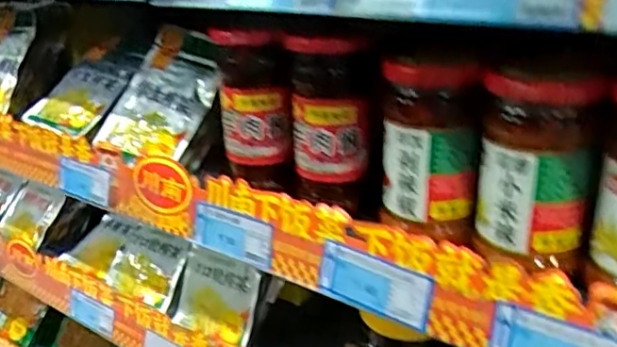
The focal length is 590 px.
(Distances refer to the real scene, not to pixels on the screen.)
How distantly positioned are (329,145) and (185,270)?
28.6cm

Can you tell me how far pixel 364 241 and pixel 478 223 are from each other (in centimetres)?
8.2

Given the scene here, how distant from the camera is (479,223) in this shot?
1.167 feet

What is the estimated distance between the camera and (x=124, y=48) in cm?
63.7

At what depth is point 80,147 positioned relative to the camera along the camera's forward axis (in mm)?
583

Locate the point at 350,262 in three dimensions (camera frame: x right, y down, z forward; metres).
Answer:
(0.029, 0.062, 0.412)

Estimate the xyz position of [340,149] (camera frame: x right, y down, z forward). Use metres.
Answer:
(0.022, -0.017, 0.414)

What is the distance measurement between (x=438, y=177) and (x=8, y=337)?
0.83 metres

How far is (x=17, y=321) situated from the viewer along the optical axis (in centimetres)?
95.9

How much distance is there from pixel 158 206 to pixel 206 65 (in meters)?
0.14

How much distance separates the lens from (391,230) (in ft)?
1.28

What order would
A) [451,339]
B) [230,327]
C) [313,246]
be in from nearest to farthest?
[451,339] → [313,246] → [230,327]

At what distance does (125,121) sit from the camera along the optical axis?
0.56 m

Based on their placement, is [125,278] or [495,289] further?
[125,278]

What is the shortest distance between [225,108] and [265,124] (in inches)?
1.36

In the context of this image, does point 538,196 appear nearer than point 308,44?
Yes

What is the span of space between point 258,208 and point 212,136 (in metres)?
0.13

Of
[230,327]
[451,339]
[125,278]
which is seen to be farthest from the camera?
[125,278]

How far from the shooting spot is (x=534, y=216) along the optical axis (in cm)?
32.7

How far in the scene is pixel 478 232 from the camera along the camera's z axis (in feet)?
1.17

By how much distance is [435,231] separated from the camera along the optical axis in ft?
1.24

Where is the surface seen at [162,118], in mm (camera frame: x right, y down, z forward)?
(-136, -52, 550)

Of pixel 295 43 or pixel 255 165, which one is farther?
pixel 255 165
